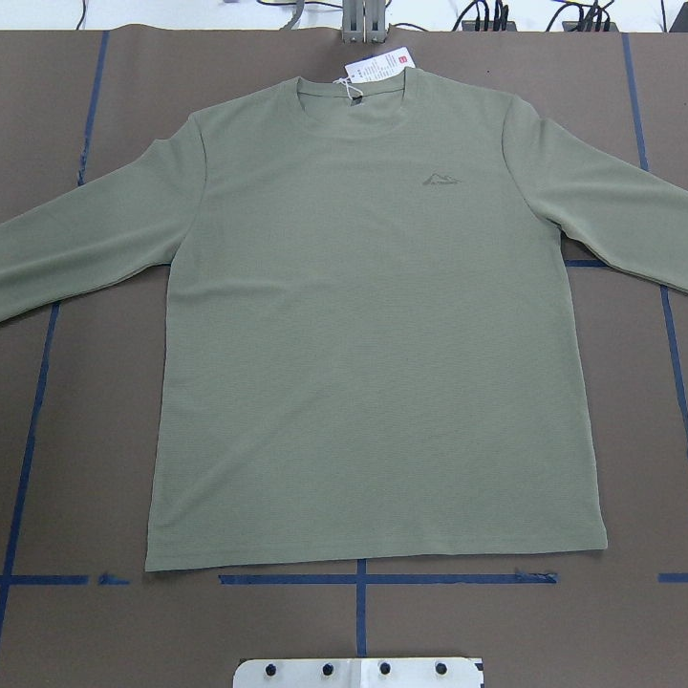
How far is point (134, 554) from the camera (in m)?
0.76
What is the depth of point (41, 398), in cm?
82.5
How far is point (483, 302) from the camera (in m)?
0.88
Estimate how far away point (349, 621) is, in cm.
73.9
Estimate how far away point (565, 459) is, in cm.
80.3
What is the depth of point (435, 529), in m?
0.77
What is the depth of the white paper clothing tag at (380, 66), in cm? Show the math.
Physical size ≈ 10.4 cm
Endpoints: (348, 77), (411, 56)
Size in pixels = √((411 − 348)² + (77 − 56)²) = 66 px
Focal length ≈ 670 px
Depth = focal length × physical size ÷ size in pixels = 670 × 10.4 ÷ 66 = 105.6 cm
